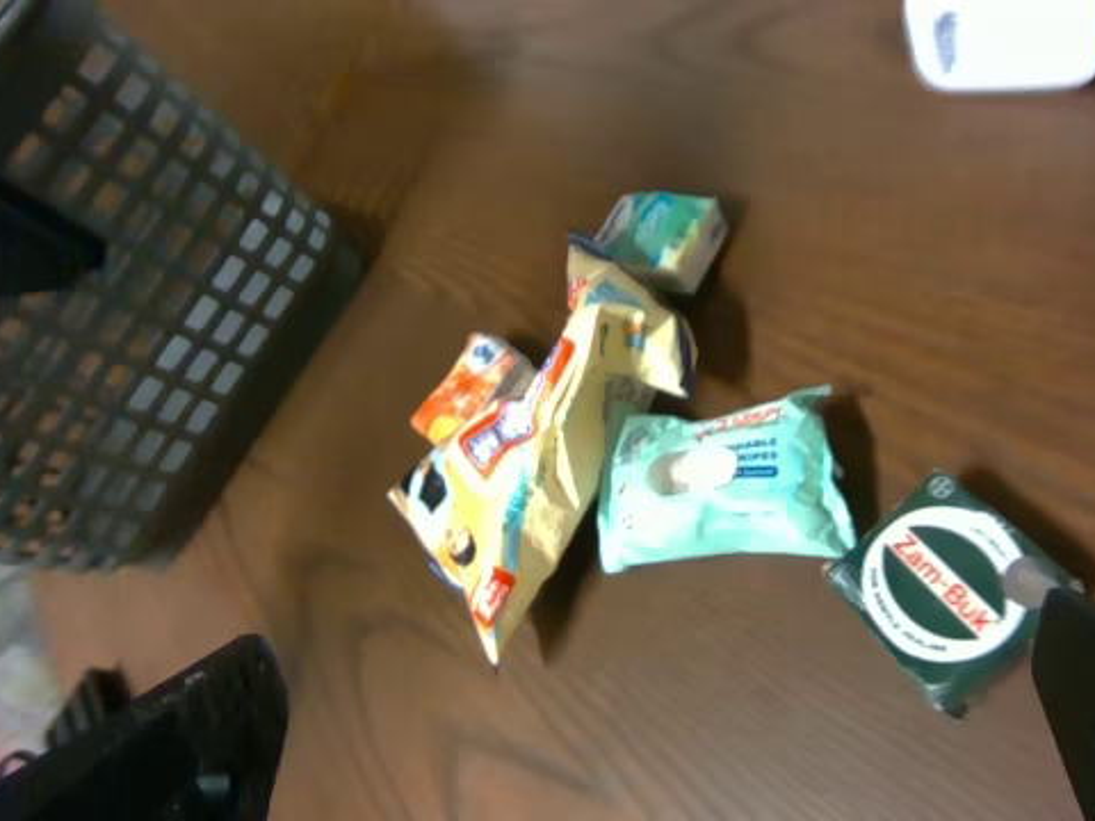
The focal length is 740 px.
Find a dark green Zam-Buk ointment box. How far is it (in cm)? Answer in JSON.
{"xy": [947, 580], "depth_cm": 25.9}
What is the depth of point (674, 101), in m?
0.505
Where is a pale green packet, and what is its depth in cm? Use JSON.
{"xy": [719, 489], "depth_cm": 31.1}
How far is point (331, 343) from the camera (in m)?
0.619
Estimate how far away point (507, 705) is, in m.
0.366
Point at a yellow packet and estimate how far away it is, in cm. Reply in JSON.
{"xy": [491, 500], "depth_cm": 33.9}
